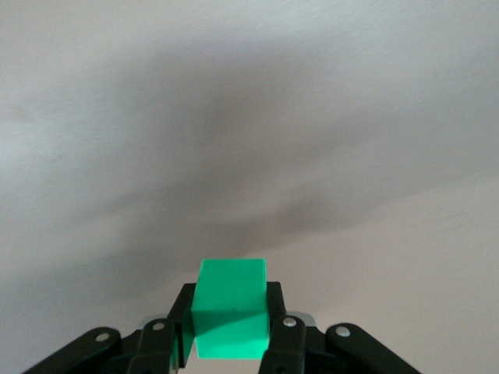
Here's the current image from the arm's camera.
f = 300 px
The green cube located at (231, 305) — real length (cm)? Roughly 4.9 cm
